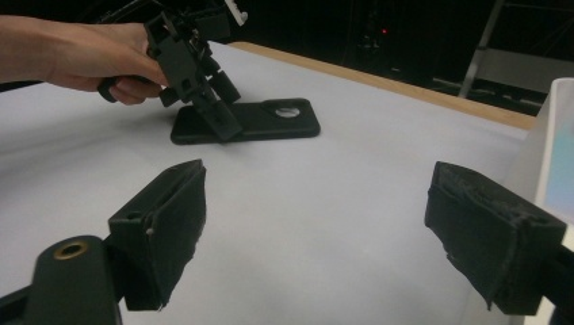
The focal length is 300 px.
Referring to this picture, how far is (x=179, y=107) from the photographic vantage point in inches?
15.10

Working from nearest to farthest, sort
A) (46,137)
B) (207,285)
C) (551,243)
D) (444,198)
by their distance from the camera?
(551,243)
(444,198)
(207,285)
(46,137)

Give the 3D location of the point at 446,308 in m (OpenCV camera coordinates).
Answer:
(0.098, 0.089, 0.178)

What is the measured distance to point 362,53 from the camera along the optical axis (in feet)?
5.609

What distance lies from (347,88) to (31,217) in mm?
390

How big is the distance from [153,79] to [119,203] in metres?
0.129

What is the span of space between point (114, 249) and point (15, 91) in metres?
0.521

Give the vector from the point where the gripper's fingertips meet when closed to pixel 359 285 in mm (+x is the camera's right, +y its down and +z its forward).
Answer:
(39, 74, 78)

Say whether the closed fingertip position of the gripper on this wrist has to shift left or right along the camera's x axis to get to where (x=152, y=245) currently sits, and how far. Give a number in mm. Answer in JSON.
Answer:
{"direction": "left", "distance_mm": 38}

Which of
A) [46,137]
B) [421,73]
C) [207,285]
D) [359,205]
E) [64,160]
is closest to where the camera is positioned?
[207,285]

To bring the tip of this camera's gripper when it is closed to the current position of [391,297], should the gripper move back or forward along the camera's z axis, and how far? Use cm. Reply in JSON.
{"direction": "forward", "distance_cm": 7.2}

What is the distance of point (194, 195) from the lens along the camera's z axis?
0.085 m

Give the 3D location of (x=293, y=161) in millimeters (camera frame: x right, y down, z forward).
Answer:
(7, 0, 295)

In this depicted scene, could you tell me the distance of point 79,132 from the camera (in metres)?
0.337

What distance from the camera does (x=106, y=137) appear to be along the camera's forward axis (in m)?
0.327

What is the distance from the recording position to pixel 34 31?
24.8 centimetres

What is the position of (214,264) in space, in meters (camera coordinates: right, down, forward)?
(-0.049, 0.070, 0.201)

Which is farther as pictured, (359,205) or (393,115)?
(393,115)

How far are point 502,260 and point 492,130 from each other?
0.346m

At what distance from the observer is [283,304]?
0.180 meters

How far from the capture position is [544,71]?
1.309 meters

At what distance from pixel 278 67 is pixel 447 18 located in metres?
1.310

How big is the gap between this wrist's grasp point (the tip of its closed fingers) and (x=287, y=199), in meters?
0.142

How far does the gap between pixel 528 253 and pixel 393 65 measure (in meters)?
2.150

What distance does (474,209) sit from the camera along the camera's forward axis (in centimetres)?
7.3

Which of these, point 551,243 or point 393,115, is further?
point 393,115

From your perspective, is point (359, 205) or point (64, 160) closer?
point (359, 205)
